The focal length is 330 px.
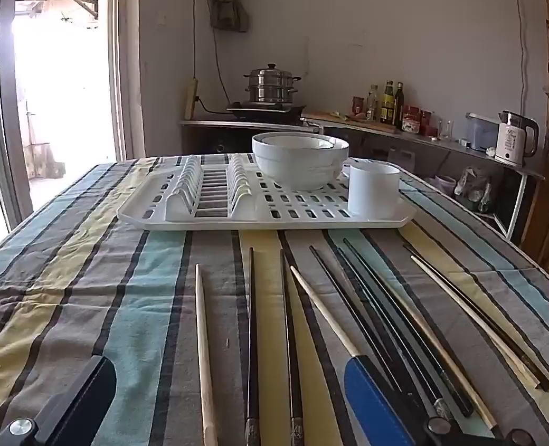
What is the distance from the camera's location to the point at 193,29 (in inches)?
60.26

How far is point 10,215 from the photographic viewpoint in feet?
3.065

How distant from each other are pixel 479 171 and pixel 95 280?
1726mm

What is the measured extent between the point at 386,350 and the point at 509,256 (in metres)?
0.310

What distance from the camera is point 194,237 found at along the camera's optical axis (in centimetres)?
35.2

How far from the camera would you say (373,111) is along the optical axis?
171.3cm

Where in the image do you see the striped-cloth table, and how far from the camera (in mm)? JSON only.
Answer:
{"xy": [77, 302], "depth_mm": 229}

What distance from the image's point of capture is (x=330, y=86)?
5.836 ft

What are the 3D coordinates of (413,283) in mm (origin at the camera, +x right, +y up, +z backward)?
(137, -55, -294)

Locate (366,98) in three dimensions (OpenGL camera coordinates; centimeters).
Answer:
(53.5, 71.8, -172.3)

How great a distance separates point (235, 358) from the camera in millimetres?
194

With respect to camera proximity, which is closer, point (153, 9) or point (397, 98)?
point (153, 9)

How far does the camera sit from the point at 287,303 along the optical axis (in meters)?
0.250

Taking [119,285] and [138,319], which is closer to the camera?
[138,319]

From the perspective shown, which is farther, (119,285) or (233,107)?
(233,107)

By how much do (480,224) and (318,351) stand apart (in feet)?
1.389

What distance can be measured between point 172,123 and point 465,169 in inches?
60.35

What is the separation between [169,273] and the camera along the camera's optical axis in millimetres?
281
